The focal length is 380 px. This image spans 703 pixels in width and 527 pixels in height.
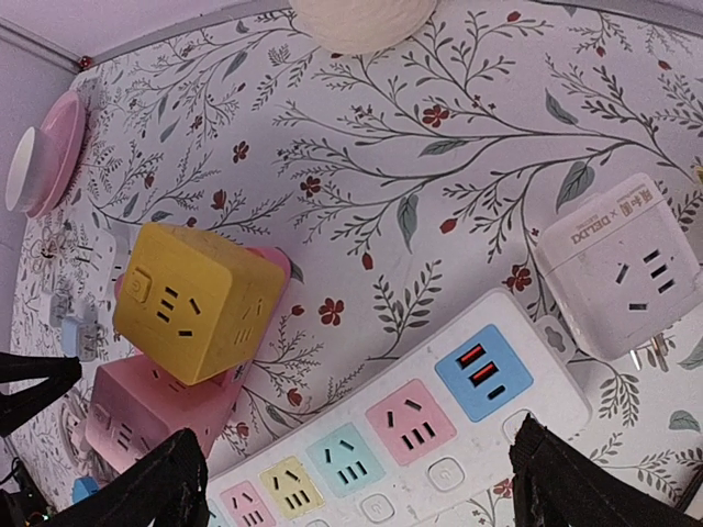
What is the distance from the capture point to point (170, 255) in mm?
154

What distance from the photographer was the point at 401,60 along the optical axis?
0.732ft

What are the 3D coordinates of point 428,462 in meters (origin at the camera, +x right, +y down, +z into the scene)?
(0.036, 0.095, 0.156)

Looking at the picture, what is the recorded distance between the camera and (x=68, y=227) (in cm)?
38.4

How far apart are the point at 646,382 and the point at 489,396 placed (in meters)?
0.090

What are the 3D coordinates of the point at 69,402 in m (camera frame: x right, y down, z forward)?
(-0.325, 0.162, 0.323)

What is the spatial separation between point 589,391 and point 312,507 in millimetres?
160

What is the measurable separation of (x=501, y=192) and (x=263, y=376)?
18.4cm

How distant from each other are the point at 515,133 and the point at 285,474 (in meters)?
0.231

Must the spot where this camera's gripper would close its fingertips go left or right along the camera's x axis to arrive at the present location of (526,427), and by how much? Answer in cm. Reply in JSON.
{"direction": "right", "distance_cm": 4.6}

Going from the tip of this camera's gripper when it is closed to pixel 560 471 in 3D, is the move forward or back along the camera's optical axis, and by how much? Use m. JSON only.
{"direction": "back", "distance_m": 0.027}

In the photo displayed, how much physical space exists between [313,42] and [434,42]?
0.097 m

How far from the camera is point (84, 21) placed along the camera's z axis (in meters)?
0.376

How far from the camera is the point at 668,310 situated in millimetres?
102

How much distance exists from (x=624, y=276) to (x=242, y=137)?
0.262 metres

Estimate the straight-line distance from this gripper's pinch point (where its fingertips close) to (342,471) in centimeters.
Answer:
9.7

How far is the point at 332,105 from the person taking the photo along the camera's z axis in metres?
0.239

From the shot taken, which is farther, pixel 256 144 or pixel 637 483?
pixel 256 144

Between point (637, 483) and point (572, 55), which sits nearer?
point (637, 483)

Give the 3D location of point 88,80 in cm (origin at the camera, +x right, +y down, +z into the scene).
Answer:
(-41.7, -28.4, 44.0)

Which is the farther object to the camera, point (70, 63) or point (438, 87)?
point (70, 63)

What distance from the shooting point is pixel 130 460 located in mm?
158

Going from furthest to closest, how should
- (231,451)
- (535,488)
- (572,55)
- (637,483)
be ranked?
1. (231,451)
2. (572,55)
3. (637,483)
4. (535,488)

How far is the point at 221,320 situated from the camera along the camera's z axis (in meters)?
0.152

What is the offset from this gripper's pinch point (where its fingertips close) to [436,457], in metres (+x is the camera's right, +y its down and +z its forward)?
(0.037, 0.039, 0.062)

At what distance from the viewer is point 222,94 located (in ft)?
0.942

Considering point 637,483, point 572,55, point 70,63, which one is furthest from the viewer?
point 70,63
